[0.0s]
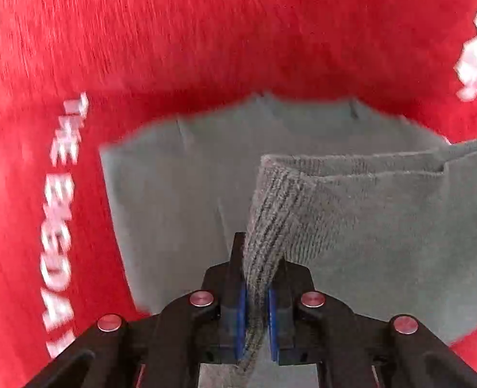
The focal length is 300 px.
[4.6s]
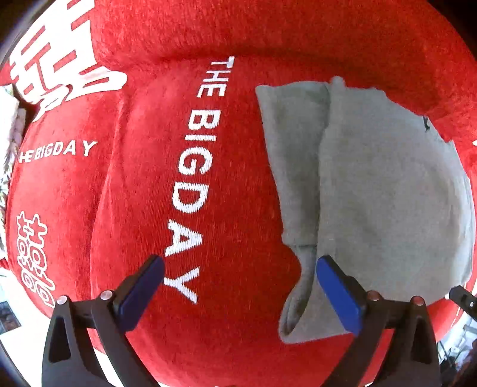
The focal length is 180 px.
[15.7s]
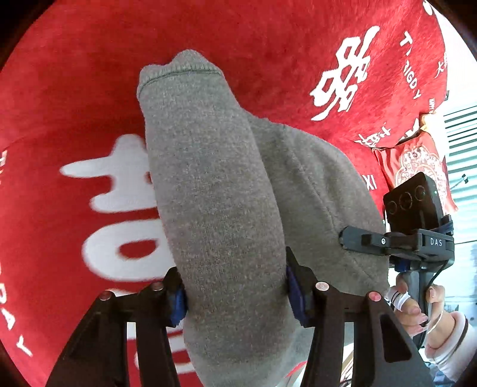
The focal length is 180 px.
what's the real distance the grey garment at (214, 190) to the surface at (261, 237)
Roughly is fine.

32 millimetres

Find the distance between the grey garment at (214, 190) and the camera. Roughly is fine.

89 millimetres

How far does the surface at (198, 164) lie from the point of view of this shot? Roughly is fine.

90 millimetres

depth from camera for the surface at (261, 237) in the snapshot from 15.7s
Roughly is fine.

91 millimetres

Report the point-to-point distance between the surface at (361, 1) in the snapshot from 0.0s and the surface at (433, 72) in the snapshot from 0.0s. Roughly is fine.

160 millimetres

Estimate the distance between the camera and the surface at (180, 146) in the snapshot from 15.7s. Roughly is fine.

90 millimetres

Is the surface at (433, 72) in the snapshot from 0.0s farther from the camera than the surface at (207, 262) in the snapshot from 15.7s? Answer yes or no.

Yes

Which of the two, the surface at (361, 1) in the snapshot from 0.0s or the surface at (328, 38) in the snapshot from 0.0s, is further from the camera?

The surface at (328, 38) in the snapshot from 0.0s

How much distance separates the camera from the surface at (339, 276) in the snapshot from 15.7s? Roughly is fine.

127 millimetres

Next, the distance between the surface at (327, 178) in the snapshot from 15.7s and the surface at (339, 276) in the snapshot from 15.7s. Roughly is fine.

82 millimetres

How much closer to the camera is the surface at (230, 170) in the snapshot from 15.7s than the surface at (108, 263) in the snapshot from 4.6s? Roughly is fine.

73 millimetres

